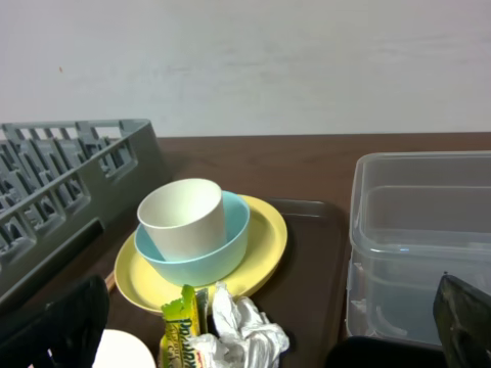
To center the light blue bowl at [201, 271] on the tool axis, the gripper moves 6.2 cm to the left and 12.9 cm down.
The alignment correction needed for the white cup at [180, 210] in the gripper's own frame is 8.5 cm to the left and 8.6 cm down.
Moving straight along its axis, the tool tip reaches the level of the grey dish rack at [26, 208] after 21.5 cm.
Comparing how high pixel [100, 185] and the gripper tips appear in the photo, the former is higher.
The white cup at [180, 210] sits 24.1 cm from the gripper's fingertips.
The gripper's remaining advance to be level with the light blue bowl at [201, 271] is 17.1 cm.
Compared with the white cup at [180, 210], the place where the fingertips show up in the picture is lower.
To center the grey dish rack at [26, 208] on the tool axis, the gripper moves 24.2 cm to the left and 8.8 cm down.
